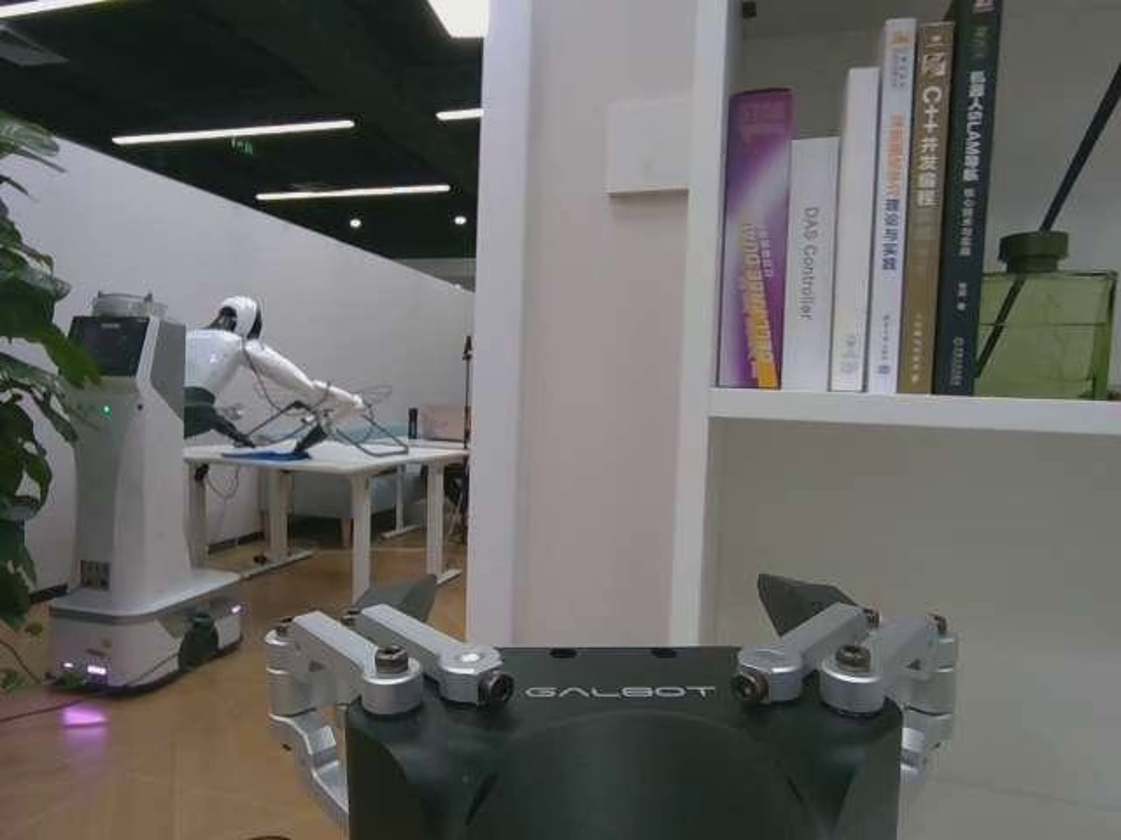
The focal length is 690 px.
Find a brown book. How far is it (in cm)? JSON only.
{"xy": [936, 35], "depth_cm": 42.9}
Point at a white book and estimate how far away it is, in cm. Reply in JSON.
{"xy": [808, 322], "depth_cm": 46.4}
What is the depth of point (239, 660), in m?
2.608
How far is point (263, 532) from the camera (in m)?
4.412
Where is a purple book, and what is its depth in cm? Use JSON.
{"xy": [761, 114], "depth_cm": 46.7}
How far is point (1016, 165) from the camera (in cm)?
57.9
